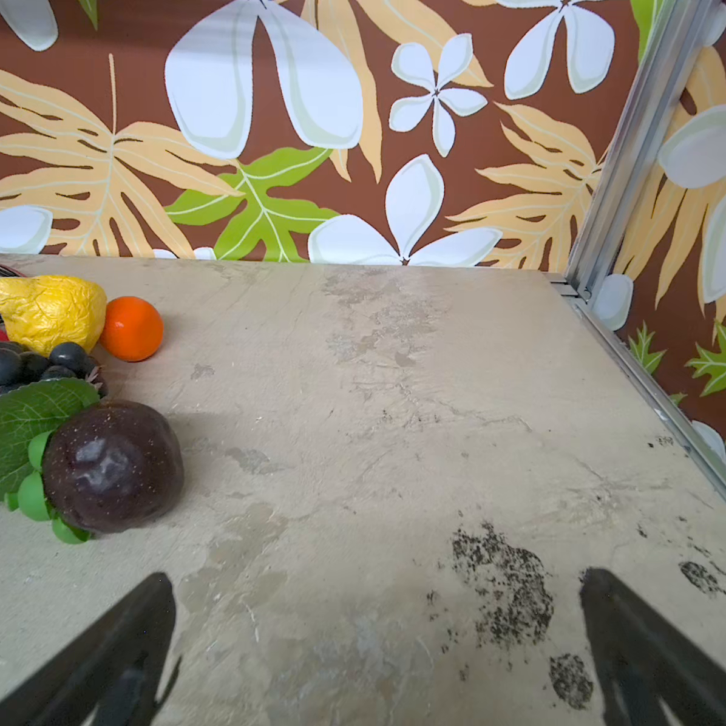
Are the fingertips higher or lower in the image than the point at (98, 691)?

higher

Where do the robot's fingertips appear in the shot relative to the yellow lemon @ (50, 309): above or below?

below

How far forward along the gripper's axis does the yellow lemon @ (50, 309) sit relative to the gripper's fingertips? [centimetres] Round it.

17

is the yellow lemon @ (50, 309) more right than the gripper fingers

no

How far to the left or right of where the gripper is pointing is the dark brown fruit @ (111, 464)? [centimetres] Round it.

left 12

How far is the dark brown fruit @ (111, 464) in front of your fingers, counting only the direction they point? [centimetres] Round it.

8

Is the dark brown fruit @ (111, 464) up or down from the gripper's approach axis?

down

